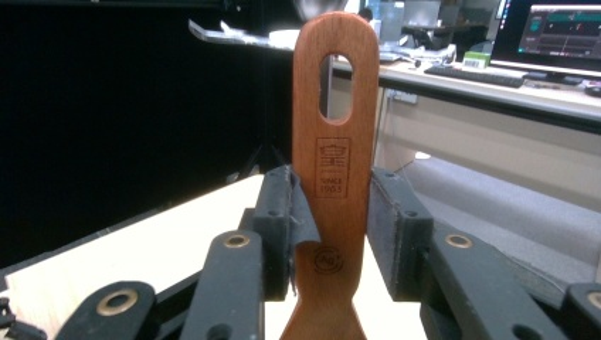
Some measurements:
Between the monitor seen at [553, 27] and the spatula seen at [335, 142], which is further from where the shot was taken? The monitor
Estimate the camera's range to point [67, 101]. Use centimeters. Approximately 100.4cm
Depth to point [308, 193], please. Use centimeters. Approximately 9.5cm
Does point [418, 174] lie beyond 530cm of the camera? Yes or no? No
